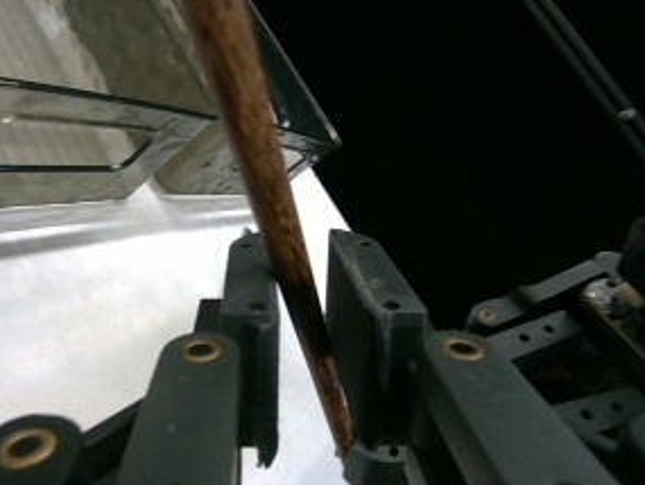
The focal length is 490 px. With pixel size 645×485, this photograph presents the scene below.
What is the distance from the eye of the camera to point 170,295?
0.845 ft

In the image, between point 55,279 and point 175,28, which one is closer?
point 55,279

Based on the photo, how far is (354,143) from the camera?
1142mm

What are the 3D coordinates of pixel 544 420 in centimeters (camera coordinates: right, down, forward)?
(2.5, 2.0, 5.9)

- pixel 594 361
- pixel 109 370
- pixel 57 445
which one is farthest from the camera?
pixel 109 370

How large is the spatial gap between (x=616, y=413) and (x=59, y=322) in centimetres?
19.8

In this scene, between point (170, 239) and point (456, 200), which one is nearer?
point (170, 239)

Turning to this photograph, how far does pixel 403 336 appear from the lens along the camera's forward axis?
7.5cm

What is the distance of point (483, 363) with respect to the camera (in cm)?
6.9

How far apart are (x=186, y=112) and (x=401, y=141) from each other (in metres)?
0.940

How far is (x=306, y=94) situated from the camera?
0.410 m

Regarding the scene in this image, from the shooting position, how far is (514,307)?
18.1 centimetres

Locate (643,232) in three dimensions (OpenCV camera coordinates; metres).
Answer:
(0.103, -0.003, 0.173)

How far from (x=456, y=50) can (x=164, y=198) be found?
912 millimetres

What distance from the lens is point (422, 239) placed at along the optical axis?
1145 mm

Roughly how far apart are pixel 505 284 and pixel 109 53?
996mm

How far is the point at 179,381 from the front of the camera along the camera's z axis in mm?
61

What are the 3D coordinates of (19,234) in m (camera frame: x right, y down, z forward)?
(-0.132, -0.003, 0.197)

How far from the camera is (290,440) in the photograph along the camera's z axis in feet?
0.908

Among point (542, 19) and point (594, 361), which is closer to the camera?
point (594, 361)

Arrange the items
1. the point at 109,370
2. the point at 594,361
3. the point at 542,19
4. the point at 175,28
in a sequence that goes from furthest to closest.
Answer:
the point at 542,19 → the point at 175,28 → the point at 109,370 → the point at 594,361

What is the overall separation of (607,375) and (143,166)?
0.210 meters
